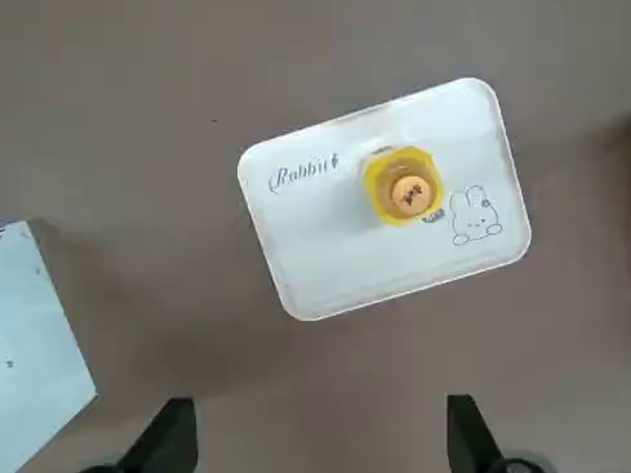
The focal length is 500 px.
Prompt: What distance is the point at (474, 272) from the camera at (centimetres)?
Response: 58.4

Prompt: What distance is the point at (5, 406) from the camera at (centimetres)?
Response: 52.2

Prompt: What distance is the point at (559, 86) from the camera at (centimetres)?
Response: 53.6

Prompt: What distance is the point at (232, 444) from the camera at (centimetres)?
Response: 65.8

